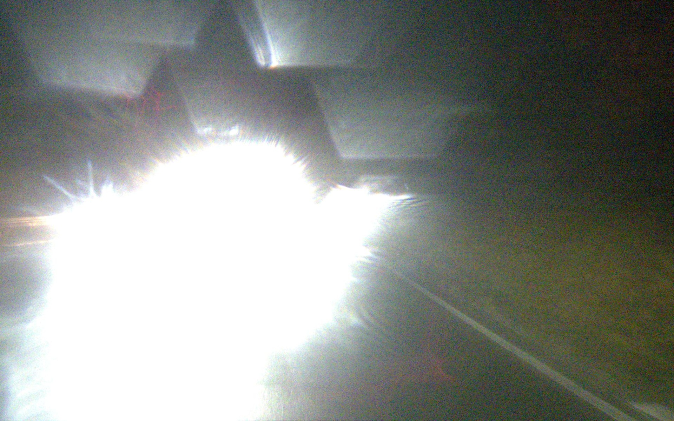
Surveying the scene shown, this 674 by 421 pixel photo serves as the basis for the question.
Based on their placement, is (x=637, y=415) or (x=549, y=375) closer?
(x=637, y=415)

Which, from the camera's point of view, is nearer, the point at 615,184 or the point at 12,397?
the point at 12,397

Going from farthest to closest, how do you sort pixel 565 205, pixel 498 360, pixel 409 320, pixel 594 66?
pixel 594 66, pixel 565 205, pixel 409 320, pixel 498 360

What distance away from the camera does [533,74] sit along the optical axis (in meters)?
32.7

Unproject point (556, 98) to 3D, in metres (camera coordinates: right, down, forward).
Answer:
(6.14, -2.96, 33.28)

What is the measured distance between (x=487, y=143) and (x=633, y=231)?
18600mm

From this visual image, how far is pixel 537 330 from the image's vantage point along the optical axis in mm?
13852

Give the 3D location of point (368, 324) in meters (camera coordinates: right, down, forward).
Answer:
(0.42, 1.44, 14.74)

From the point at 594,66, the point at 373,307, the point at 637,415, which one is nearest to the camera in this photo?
the point at 637,415

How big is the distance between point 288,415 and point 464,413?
49.6 inches

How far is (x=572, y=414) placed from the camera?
28.6ft

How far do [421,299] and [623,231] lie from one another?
4.03 m

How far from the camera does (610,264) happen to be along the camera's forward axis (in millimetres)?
18239

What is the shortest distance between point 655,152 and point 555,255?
5.86 metres

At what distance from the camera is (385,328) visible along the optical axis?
14.3 metres

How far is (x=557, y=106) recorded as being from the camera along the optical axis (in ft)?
108

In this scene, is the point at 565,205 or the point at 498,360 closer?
the point at 498,360

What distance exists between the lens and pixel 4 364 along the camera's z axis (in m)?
10.8

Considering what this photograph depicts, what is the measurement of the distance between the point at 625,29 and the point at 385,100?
49026mm

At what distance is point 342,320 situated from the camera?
50.2 ft

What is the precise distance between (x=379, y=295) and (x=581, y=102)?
15734 millimetres

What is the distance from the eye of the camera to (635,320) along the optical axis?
1372 centimetres

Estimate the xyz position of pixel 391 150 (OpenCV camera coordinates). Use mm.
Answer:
(3710, -3602, 77944)
